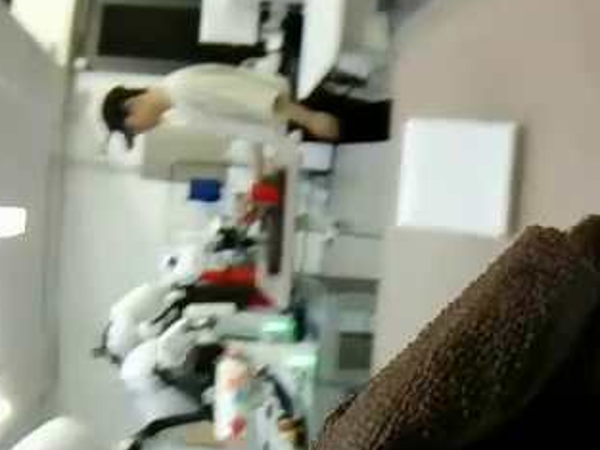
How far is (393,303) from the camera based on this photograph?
102.0cm

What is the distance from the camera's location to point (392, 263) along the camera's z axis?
1055mm

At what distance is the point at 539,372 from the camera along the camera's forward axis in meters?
0.12

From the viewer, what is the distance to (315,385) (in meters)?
2.30

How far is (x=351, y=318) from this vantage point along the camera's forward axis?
2518 millimetres

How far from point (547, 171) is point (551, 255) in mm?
485

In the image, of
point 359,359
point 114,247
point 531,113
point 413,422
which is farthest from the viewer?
point 114,247

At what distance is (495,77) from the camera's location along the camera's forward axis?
70.9cm

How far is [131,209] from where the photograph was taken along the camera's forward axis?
19.130 feet

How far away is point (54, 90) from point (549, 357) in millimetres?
5903

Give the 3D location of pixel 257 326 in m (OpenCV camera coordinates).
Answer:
(-0.167, 0.399, 2.752)

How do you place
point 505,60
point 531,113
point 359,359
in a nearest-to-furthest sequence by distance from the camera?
point 531,113 → point 505,60 → point 359,359

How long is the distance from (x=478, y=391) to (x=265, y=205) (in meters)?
2.42

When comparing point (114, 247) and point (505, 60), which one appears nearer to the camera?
point (505, 60)

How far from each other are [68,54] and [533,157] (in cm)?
546.5

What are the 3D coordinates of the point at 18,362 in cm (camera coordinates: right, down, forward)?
(-206.2, 95.7, 476.8)

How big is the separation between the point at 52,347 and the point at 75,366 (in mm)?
255

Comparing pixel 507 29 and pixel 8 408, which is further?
pixel 8 408

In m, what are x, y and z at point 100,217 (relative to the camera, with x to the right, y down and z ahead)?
(-1.679, -0.092, 5.783)

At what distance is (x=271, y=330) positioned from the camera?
2.70 m

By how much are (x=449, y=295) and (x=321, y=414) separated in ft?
5.27

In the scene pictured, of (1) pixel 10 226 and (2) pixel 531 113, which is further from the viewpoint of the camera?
(1) pixel 10 226

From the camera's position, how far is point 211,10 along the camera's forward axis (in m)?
4.85
